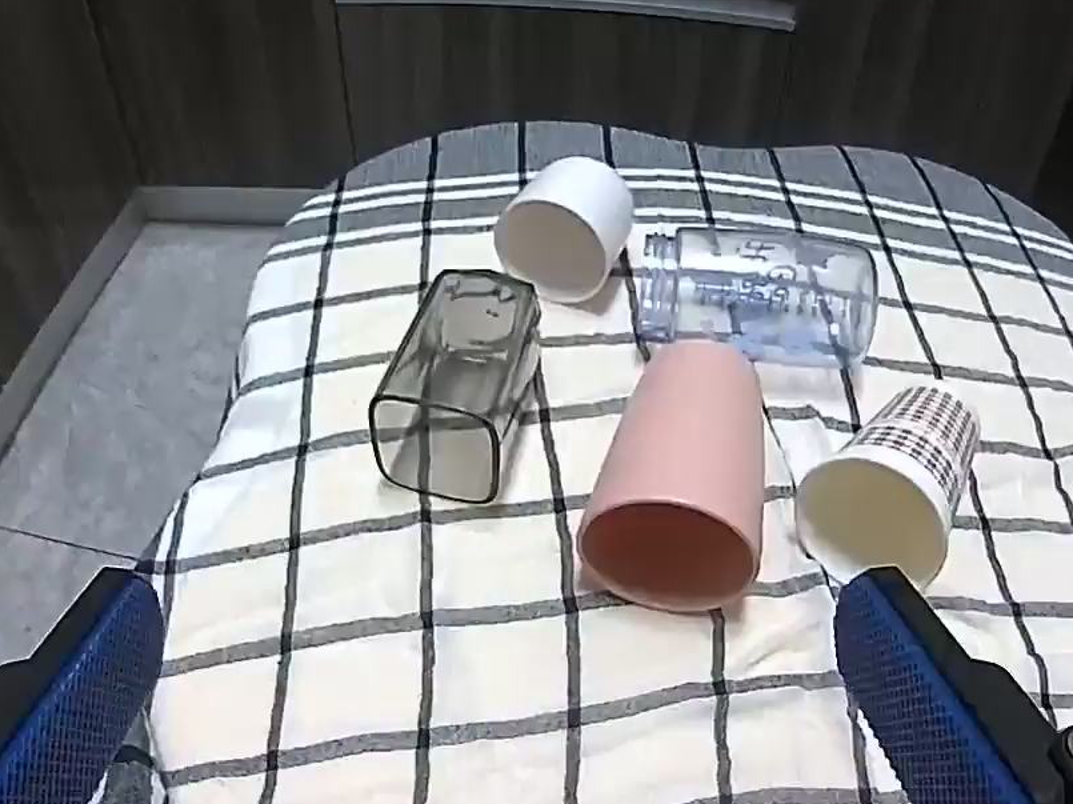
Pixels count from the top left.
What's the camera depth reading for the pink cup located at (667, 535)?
approximately 34.5 centimeters
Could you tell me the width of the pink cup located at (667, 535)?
approximately 6.5 centimeters
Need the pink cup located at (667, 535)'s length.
approximately 12.1 centimeters
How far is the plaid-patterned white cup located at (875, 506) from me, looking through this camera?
approximately 31.5 centimeters
